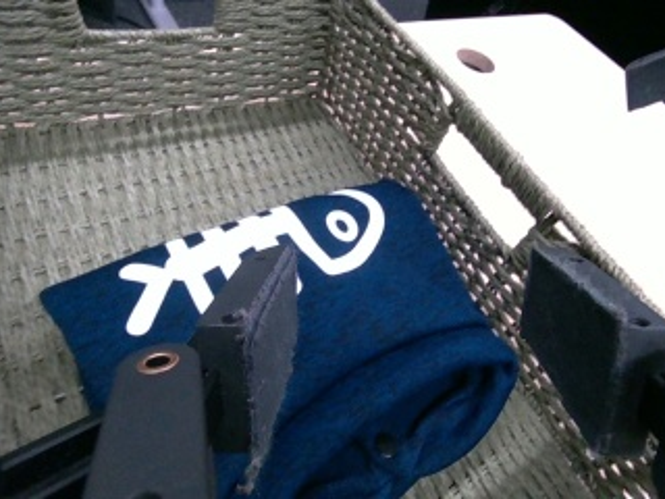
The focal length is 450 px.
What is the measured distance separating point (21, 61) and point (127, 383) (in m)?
0.30

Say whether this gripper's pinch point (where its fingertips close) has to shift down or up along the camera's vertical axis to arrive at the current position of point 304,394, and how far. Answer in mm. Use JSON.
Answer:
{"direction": "down", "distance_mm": 54}

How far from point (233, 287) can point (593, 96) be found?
0.60 metres

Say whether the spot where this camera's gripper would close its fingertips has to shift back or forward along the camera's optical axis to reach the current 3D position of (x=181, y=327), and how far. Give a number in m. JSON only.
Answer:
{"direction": "forward", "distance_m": 0.098}

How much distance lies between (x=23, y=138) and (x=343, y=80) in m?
0.22

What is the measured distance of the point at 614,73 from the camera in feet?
1.93

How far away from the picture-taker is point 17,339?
0.24 meters

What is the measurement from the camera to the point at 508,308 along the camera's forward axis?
0.866 ft

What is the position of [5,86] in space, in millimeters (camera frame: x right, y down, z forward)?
(-199, -100, 292)

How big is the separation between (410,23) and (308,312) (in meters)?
0.46

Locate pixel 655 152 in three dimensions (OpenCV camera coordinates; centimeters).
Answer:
(37.6, -11.3, 49.1)

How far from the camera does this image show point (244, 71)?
1.155 ft

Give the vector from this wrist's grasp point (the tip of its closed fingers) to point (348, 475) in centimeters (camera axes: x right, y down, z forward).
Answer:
(-1.2, 9.4, 9.0)

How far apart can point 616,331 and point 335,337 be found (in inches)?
5.88

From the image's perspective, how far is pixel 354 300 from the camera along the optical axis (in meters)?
0.22

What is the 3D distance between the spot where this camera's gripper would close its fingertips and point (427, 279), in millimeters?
149

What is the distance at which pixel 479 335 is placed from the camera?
0.23 meters

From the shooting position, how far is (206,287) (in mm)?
224

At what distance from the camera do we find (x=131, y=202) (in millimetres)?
302

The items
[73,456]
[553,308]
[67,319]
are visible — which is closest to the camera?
[73,456]

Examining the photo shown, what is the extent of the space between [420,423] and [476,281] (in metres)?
0.10

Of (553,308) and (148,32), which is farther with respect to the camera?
(148,32)

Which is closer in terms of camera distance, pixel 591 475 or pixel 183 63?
pixel 591 475

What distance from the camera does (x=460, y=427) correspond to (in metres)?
0.23

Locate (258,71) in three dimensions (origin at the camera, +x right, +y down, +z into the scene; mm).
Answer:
(-57, -138, 356)

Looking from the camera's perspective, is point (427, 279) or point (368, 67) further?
point (368, 67)

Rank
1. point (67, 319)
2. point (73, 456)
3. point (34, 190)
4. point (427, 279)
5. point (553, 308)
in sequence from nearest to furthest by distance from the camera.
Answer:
point (73, 456) < point (553, 308) < point (67, 319) < point (427, 279) < point (34, 190)
